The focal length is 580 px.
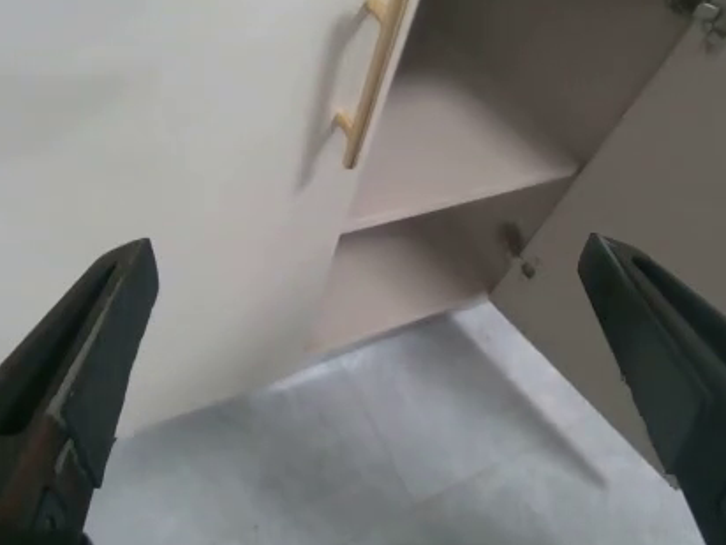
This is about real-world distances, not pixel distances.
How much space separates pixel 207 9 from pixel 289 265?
0.292m

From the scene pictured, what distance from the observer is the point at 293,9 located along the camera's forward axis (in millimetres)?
346

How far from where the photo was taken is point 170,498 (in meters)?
0.776

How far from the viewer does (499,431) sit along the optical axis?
968mm

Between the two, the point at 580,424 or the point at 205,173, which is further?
the point at 580,424

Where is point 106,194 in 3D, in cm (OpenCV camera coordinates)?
(-17.5, -5.3, 38.2)

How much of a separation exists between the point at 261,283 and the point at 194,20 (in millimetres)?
299

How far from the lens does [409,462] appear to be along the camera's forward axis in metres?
0.902

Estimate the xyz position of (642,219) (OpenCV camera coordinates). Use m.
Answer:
(0.345, -0.065, 0.729)

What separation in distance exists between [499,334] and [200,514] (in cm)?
59.9

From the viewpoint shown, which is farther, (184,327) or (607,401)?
(607,401)

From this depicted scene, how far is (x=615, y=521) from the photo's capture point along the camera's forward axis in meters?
0.939

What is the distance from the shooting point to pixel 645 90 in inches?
26.55

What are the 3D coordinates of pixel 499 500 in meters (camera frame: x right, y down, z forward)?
(0.213, 0.357, 0.904)

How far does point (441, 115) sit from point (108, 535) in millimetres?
700

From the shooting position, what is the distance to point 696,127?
0.642m

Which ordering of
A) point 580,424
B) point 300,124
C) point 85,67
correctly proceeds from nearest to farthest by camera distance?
1. point 85,67
2. point 300,124
3. point 580,424

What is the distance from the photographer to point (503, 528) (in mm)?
886

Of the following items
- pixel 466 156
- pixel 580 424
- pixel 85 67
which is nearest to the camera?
pixel 85 67

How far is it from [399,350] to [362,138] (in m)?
0.609

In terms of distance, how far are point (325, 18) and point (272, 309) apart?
0.348 m

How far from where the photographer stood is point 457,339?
1033 mm

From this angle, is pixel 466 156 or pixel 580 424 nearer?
pixel 466 156
